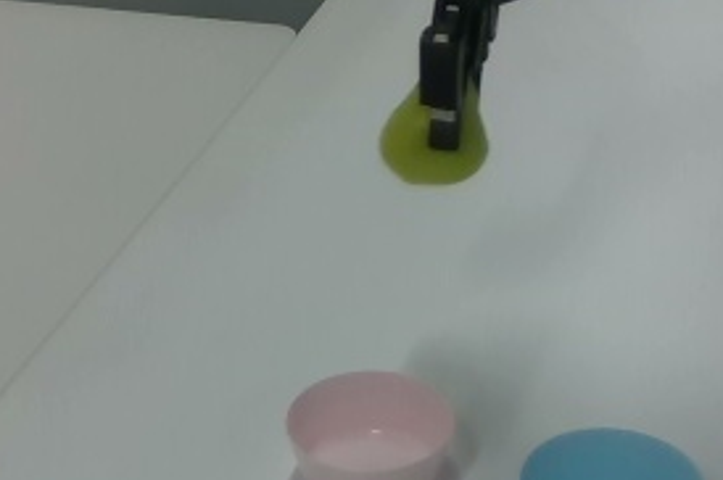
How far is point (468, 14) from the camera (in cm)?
105.9
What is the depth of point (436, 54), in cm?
104.7
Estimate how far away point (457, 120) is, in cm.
111.2
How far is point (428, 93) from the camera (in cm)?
108.2
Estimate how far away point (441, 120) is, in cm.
110.9
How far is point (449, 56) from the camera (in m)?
1.045
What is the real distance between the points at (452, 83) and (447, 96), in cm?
1.8
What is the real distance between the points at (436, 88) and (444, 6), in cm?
5.8
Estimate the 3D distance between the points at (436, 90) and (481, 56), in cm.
7.8
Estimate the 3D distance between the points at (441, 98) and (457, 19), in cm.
5.4
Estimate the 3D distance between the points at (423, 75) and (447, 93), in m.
0.025
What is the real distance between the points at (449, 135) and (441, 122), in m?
0.012
